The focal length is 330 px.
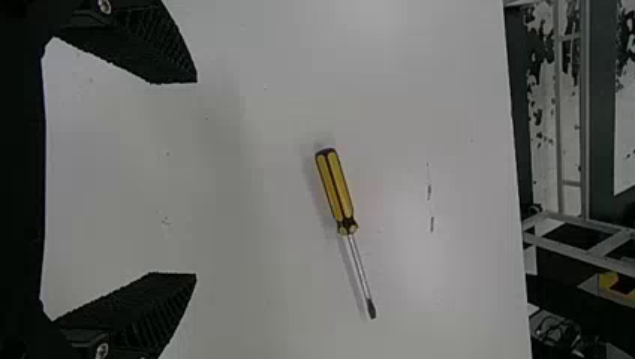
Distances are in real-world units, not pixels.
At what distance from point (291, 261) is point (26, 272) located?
21.7 centimetres

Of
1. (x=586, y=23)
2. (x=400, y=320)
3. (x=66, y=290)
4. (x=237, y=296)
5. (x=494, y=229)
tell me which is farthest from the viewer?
(x=586, y=23)

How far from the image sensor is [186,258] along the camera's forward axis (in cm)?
25.2

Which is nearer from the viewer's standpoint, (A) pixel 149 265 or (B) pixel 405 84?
(A) pixel 149 265

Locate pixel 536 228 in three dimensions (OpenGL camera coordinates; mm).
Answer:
(1134, -260, -1666)

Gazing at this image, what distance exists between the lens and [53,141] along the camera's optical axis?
0.207m

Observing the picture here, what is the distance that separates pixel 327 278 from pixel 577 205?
6.606ft

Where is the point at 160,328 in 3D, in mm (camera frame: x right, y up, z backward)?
(-69, -66, -141)

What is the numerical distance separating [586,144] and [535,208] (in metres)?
0.389

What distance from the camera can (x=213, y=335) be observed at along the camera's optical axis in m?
0.270

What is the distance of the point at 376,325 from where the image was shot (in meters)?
0.339

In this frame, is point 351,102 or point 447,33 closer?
point 351,102

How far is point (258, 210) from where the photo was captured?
0.885 ft

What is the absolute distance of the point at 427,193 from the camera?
341 millimetres

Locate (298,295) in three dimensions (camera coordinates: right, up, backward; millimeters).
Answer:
(-17, -108, -297)

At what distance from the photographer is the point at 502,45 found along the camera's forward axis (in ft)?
1.160

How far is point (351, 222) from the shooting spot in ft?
0.946

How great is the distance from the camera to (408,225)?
337 millimetres

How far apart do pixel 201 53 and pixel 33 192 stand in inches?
7.05

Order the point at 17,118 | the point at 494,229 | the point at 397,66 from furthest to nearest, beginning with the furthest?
the point at 494,229 → the point at 397,66 → the point at 17,118

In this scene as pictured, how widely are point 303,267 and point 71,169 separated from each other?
19.1 centimetres

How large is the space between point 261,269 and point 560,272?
214.5 cm

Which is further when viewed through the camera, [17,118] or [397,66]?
[397,66]
